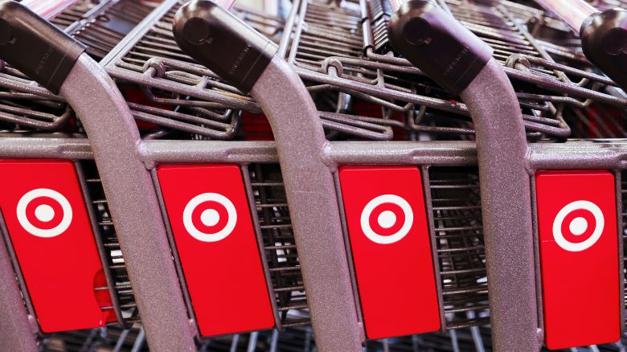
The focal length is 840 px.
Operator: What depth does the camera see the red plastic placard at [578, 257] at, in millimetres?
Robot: 1080 mm
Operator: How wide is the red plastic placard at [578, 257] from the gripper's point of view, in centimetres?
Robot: 9.8 cm
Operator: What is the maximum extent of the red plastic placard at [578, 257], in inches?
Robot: 8.9 in
